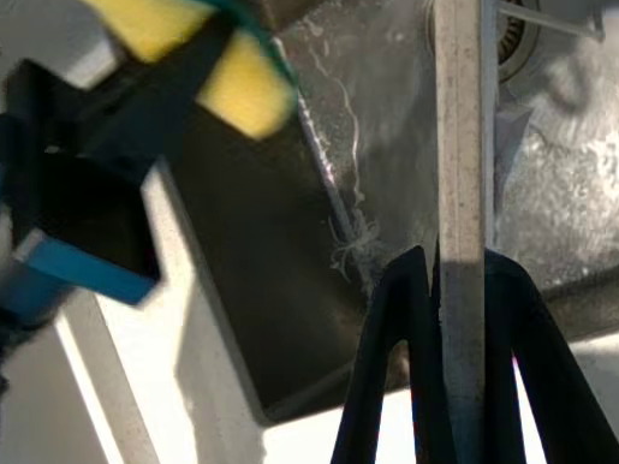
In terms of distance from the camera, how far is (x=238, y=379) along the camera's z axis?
0.73 meters

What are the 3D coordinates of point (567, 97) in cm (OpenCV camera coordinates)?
(22.7, -11.7, 66.9)

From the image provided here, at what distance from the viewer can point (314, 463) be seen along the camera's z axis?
669 millimetres

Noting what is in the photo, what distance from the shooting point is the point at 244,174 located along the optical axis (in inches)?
31.48

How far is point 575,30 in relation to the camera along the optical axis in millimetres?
659

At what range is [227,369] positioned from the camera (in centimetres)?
73.6

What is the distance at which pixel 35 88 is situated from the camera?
0.33 m

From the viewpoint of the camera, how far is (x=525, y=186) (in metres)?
0.70

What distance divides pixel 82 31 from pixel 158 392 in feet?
1.21

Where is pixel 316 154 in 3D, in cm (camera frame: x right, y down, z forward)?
(1.1, -8.6, 88.8)

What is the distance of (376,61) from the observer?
819 millimetres

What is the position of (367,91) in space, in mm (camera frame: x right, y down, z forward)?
(63, -146, 826)

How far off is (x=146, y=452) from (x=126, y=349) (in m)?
0.11

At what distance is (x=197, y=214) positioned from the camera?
0.74 m

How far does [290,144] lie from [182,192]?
0.18 metres
